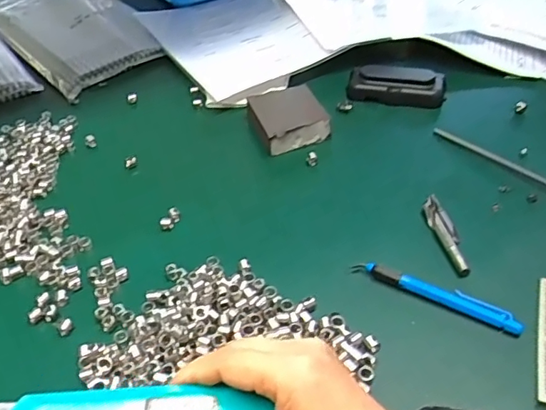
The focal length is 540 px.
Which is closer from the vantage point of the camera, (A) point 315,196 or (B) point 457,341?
(B) point 457,341

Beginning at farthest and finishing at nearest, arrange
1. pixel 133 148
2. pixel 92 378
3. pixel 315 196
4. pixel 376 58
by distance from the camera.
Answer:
pixel 376 58 > pixel 133 148 > pixel 315 196 > pixel 92 378

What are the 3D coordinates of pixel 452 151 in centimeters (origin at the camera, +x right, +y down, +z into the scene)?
(18.2, -5.5, 54.7)

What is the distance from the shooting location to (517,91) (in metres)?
0.65

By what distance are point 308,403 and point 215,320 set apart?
0.517ft

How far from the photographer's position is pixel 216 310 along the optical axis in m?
0.40

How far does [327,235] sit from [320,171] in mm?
89

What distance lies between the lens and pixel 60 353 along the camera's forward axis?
39.8 cm

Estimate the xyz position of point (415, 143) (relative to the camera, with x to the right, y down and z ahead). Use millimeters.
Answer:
(150, -64, 571)

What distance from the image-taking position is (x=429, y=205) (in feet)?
1.56

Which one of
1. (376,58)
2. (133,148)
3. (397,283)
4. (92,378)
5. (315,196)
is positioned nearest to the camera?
(92,378)

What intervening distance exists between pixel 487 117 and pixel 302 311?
0.35 metres

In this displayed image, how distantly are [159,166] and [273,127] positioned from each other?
0.12 meters

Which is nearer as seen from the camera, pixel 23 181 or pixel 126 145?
pixel 23 181

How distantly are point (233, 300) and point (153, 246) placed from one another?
108 mm

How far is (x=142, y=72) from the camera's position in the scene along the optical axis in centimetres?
69.2

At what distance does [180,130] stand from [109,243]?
173mm

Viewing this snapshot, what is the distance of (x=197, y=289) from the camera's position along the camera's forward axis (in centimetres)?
41.7

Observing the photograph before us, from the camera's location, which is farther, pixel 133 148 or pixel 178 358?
pixel 133 148

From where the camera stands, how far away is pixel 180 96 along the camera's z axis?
651mm

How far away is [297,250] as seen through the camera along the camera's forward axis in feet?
1.54

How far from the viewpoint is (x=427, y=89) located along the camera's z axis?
1.970 feet

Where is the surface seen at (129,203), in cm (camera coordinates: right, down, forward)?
(-13.8, -0.2, 51.9)
